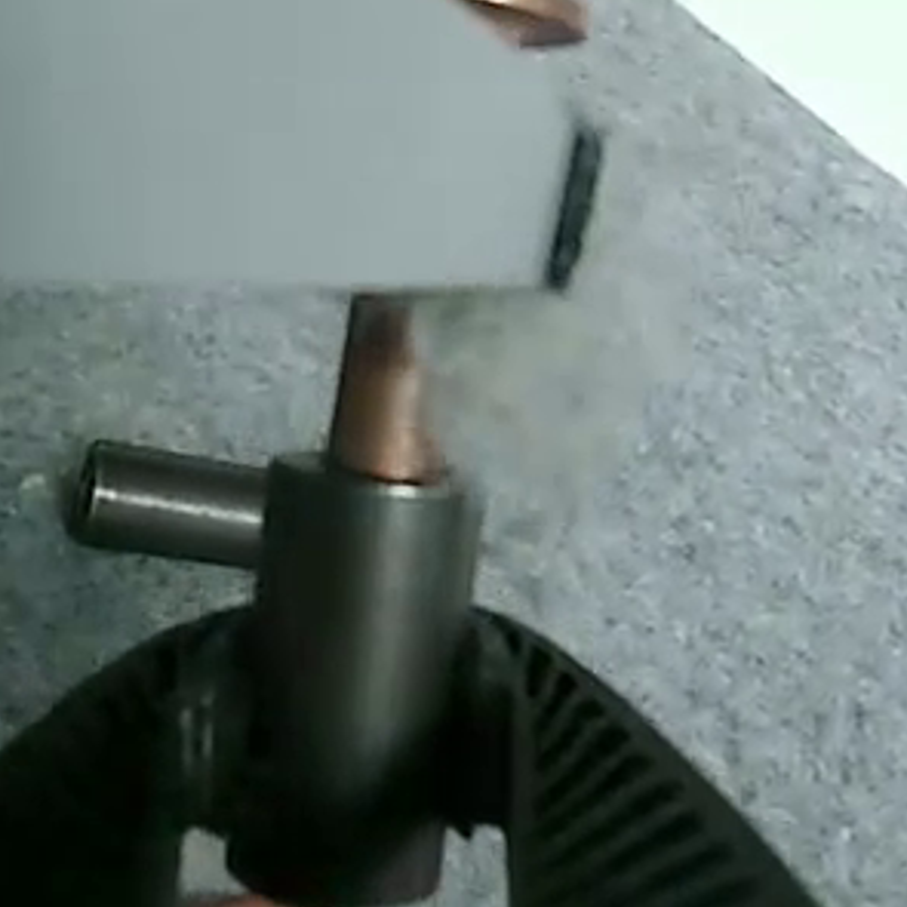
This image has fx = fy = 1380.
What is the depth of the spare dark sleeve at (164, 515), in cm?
21.6
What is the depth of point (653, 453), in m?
0.300
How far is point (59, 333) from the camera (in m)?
0.247
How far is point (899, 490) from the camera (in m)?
0.331
